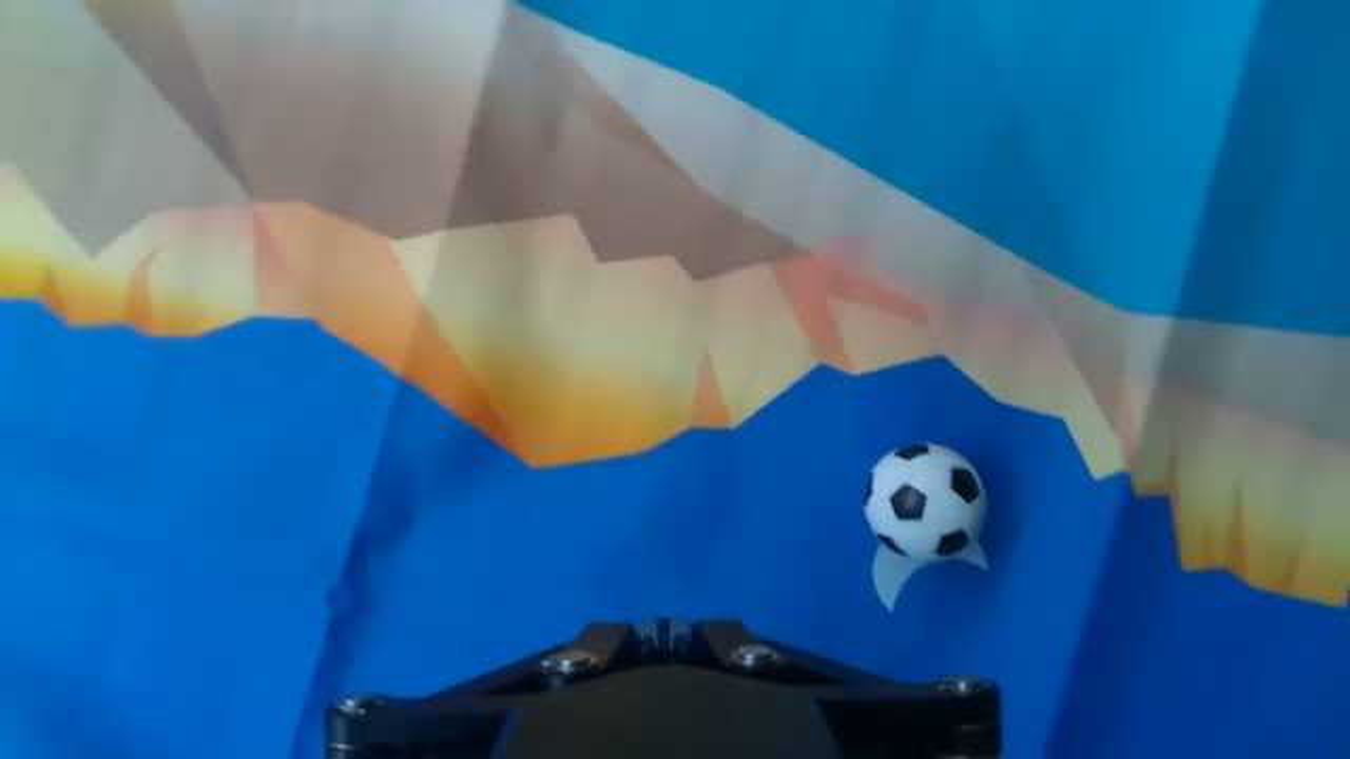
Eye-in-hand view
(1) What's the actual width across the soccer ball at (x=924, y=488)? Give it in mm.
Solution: 34 millimetres
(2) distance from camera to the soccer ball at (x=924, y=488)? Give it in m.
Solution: 0.274 metres
